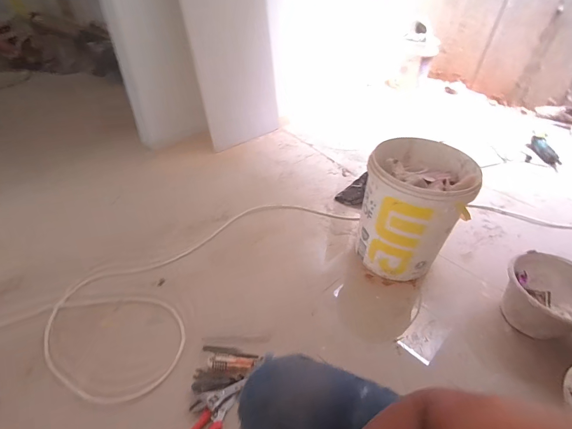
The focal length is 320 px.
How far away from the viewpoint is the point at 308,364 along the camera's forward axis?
0.445 m

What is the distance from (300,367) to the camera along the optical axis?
432mm

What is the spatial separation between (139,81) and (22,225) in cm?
76.3

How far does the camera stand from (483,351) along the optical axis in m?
0.929

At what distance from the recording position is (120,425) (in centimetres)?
67.8

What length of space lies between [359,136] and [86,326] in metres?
2.341

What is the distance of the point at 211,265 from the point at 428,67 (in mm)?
2336

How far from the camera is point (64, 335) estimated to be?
83.7cm

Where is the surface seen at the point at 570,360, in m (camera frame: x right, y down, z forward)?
(0.738, 0.379, 0.774)

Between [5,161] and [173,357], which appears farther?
[5,161]

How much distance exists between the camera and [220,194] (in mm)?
1418

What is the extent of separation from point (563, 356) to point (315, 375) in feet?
2.598

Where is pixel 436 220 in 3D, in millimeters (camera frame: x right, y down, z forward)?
(405, 17, 842)

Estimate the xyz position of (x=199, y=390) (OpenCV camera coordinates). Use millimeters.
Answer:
(-199, 410, 723)

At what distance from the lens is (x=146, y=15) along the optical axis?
1341 millimetres

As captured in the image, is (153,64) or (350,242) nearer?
(350,242)

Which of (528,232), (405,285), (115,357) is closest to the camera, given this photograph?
(115,357)

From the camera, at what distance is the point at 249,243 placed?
1126mm

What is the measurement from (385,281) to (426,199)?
344mm

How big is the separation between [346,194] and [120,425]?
1.044 metres

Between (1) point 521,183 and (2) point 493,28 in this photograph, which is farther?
(2) point 493,28

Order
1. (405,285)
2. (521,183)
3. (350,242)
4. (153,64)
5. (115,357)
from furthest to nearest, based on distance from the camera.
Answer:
(521,183)
(153,64)
(350,242)
(405,285)
(115,357)

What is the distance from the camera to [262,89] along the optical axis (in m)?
1.706
